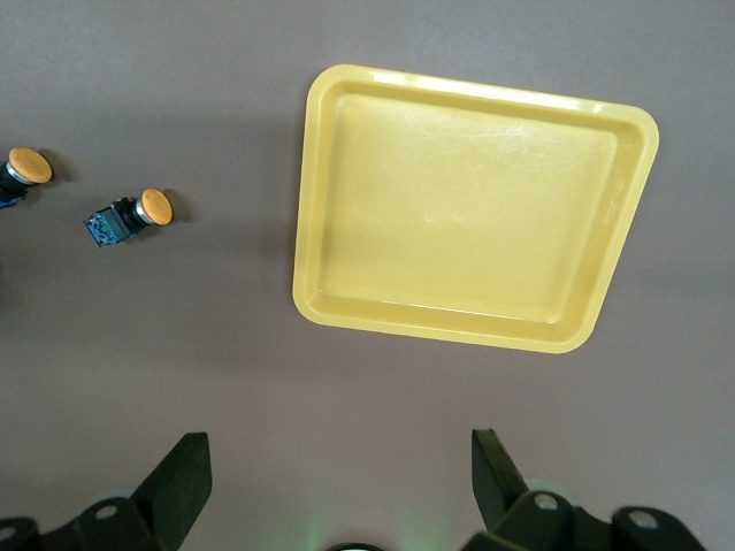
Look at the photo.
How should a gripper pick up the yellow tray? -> It should grasp the tray firmly by its raised rim and keep it level.
Depth to the yellow tray located at [459, 230], please. -> ~47.5 cm
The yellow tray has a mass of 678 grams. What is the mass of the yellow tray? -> 678 grams
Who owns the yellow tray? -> The photo can't show who owns the tray, so I can't tell.
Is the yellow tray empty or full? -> The yellow tray is empty.
From the camera, how far is point [435, 22]? -> ~40.5 cm
what depth is point [337, 142] at -> ~44.5 cm
